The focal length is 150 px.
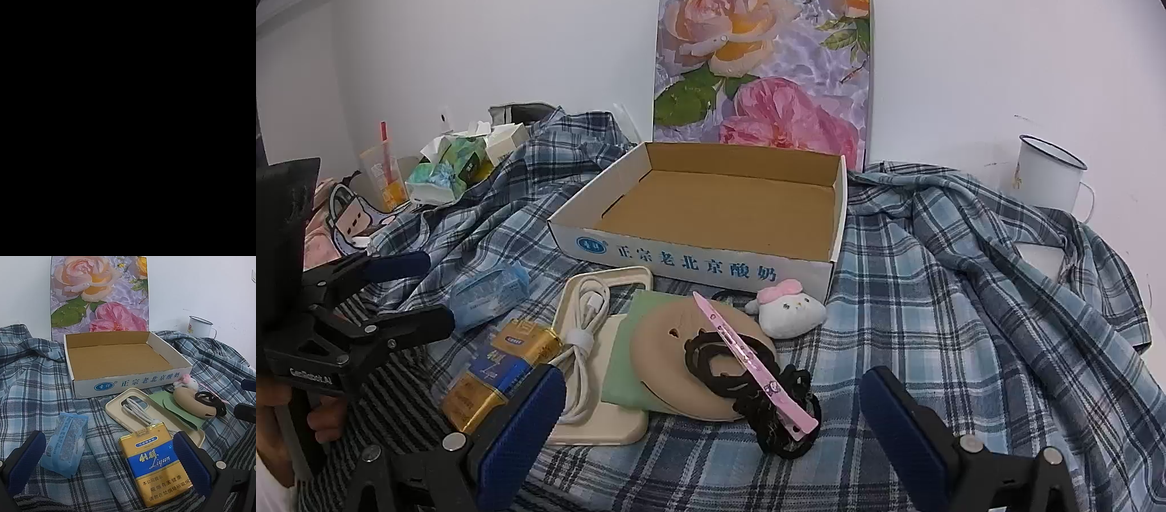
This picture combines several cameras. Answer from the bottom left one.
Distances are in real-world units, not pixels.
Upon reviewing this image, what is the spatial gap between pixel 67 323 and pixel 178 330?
491 mm

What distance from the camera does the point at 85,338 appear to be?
0.353 meters

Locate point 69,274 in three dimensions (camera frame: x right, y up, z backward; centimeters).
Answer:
(-15.5, 31.5, -32.8)

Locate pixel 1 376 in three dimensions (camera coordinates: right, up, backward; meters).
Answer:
(-0.255, 0.017, -0.233)

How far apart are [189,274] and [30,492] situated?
812 mm

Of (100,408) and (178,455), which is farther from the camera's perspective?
(100,408)

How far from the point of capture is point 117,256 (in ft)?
1.143

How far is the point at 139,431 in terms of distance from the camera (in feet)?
0.553

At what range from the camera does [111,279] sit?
1.223 ft

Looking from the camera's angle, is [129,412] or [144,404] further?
[144,404]

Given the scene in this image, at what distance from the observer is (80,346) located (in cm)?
35.9

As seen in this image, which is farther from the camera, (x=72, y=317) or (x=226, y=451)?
(x=72, y=317)

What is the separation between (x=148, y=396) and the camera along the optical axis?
0.241m

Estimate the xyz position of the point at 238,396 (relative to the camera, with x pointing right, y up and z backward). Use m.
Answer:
(0.264, -0.027, -0.293)

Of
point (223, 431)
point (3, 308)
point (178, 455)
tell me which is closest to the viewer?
point (178, 455)

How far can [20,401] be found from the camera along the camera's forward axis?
7.71 inches

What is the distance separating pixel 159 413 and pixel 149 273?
0.511 metres

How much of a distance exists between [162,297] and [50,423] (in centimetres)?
58.6

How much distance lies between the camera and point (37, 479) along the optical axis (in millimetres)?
120

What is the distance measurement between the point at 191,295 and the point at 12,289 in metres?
0.709

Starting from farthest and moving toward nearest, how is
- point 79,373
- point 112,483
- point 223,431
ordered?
point 79,373 > point 223,431 > point 112,483

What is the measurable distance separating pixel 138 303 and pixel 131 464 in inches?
17.13

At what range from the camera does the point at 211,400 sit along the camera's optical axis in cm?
22.5
